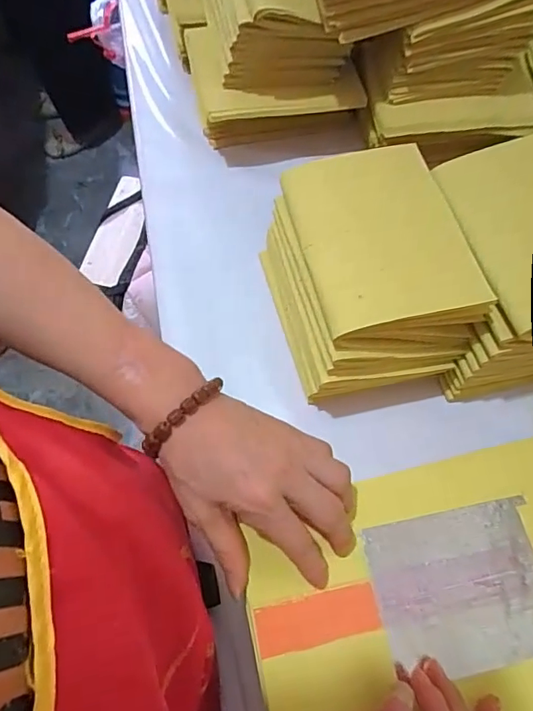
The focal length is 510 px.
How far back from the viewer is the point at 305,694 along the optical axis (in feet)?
0.91

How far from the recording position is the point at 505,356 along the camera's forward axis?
1.250ft

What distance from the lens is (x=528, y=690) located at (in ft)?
0.97

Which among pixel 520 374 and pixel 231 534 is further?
pixel 520 374

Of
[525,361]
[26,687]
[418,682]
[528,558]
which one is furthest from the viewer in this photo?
[525,361]

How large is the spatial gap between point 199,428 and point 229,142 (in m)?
0.40

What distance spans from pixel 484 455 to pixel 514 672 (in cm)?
12.8

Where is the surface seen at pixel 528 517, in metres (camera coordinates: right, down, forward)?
(0.170, 0.105, 0.329)

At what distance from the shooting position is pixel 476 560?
1.046 feet

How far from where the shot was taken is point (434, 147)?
0.51 m

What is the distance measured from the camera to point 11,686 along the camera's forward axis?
124 mm

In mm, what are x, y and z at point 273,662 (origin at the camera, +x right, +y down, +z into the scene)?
(4, 171, 282)

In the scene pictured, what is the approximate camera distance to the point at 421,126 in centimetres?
49.5

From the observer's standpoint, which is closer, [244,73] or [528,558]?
[528,558]

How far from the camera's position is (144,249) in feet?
2.41

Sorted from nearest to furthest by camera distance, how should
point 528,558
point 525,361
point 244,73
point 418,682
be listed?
point 418,682 → point 528,558 → point 525,361 → point 244,73

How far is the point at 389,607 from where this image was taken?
304 mm

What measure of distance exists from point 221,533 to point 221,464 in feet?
0.14

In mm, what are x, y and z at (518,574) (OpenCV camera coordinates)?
(157, 136, 316)

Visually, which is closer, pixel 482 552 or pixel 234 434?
pixel 234 434

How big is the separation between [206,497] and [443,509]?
0.521ft

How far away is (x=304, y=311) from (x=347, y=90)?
0.26m

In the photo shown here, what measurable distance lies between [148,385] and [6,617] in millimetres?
168
